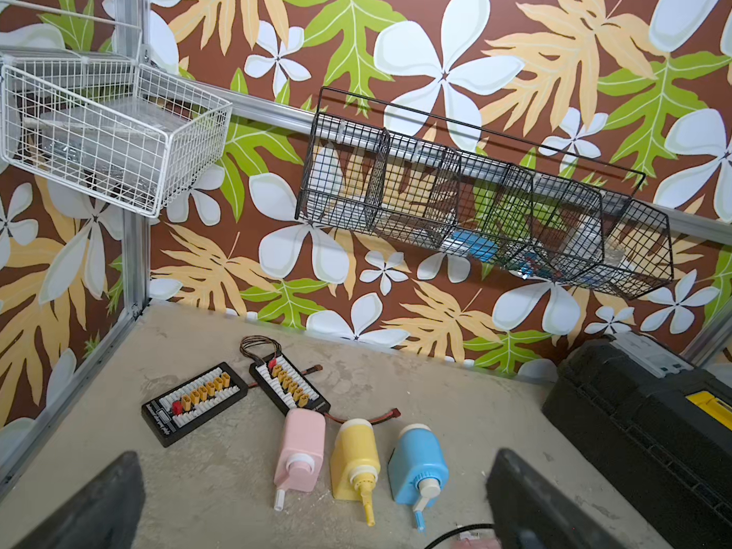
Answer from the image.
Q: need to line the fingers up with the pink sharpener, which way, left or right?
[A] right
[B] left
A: [B] left
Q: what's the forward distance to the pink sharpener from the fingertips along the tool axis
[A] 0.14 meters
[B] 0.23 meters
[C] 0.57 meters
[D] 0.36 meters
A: [B] 0.23 meters
